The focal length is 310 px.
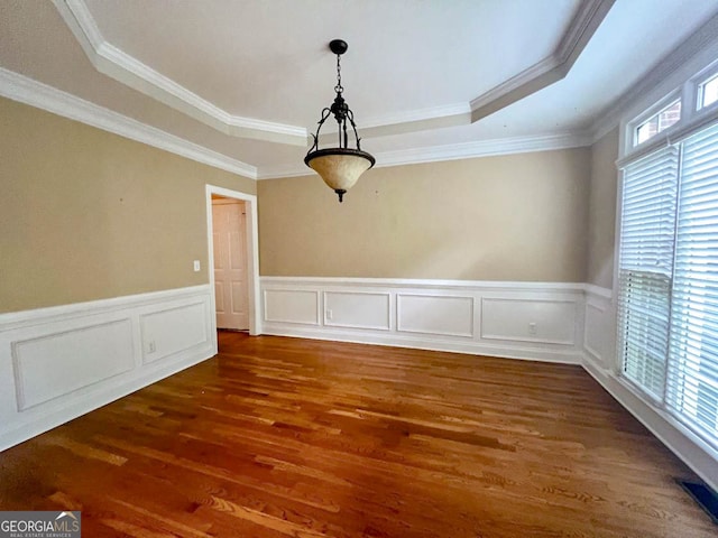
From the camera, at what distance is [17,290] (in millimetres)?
2229

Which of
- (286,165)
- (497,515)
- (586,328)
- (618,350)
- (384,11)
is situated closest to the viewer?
(497,515)

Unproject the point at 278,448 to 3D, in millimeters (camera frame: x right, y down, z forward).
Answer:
(-547, 1228, 2094)

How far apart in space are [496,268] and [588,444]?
2055 millimetres

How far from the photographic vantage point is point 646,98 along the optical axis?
2326mm

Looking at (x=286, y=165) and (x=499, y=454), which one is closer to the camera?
(x=499, y=454)

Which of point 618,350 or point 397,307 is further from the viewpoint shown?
point 397,307

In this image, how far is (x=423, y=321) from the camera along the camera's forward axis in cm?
412

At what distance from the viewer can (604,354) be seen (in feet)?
9.92

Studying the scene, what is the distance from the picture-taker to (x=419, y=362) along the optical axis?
3654mm

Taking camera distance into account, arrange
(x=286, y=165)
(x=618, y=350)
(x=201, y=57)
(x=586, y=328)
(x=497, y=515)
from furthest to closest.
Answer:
(x=286, y=165)
(x=586, y=328)
(x=618, y=350)
(x=201, y=57)
(x=497, y=515)

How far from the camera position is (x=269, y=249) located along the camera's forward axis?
485 cm

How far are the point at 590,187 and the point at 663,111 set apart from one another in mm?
1199

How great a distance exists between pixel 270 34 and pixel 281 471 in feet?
9.21

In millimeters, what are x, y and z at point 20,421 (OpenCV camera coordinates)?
(-2462, 1115, 2234)

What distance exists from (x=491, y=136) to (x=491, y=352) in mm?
2585

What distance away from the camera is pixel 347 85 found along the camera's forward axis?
2.70 m

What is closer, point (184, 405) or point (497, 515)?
point (497, 515)

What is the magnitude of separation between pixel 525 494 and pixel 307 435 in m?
1.40

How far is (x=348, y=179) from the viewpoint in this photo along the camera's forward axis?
218 centimetres

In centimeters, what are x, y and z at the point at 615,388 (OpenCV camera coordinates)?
(232, 108, 278)

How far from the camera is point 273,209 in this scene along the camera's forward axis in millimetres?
4766

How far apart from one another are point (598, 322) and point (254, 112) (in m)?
4.17
